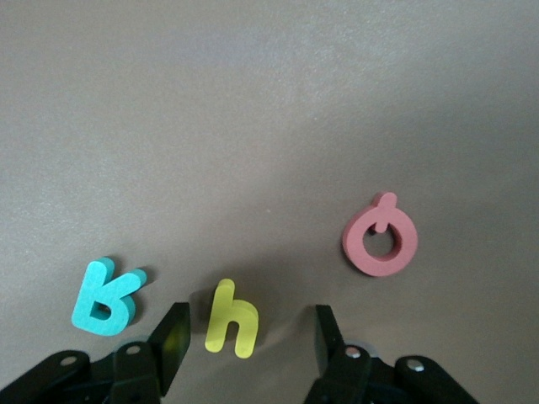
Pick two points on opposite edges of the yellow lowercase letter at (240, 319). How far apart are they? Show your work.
True size: about 2.3 cm
Endpoints: (211, 314), (258, 323)
Size in pixels = sqrt((258 - 211)^2 + (323 - 314)^2) = 48 px
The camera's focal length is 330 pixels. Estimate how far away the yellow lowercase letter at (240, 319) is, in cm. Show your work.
Depth = focal length * true size / size in pixels = 330 * 2.3 / 48 = 15.8 cm
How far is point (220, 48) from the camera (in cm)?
14.5
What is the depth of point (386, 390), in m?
0.10
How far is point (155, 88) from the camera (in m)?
0.15
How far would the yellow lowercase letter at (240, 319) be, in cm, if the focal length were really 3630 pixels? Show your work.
Depth = focal length * true size / size in pixels = 3630 * 2.3 / 48 = 173.9 cm
